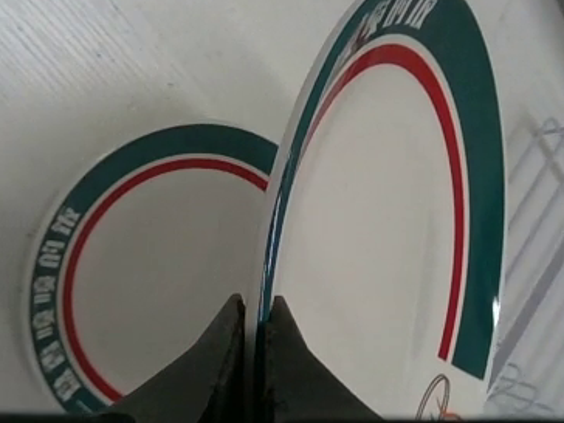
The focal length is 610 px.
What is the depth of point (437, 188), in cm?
23.9
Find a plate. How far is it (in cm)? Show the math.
Position in the image: (143, 248)
Opposite edges: (32, 363), (259, 136)
Span in the image = sqrt((259 - 32)^2 + (363 - 136)^2) = 321 px
True span ≈ 17.5 cm
Distance = focal length * true span / span in the image = 610 * 17.5 / 321 = 33.3 cm
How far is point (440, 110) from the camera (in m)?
0.225
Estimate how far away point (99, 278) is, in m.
0.336
